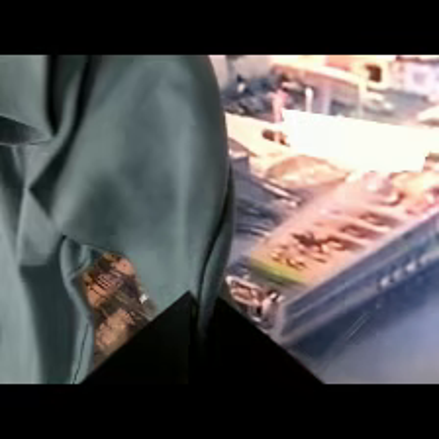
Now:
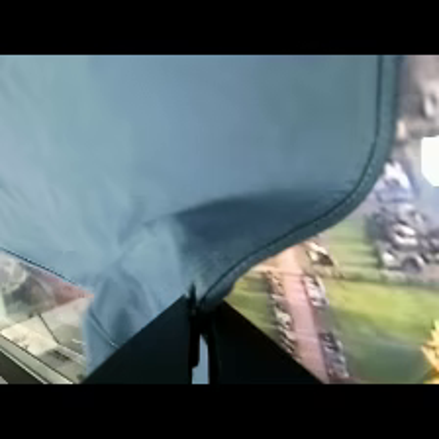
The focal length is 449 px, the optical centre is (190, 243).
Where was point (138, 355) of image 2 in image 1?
on the gripper
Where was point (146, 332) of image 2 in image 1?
on the gripper
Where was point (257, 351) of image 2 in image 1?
on the gripper
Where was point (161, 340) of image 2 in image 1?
on the gripper
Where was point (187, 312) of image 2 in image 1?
on the gripper
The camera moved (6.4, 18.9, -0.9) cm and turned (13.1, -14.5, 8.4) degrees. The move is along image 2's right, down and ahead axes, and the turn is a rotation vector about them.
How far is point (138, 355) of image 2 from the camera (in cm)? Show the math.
Match in image 1: it moves with the camera, so can't triangulate
Depth by eye ≈ 11.1 cm
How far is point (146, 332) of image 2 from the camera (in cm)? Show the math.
Match in image 1: it moves with the camera, so can't triangulate
Depth by eye ≈ 12.6 cm
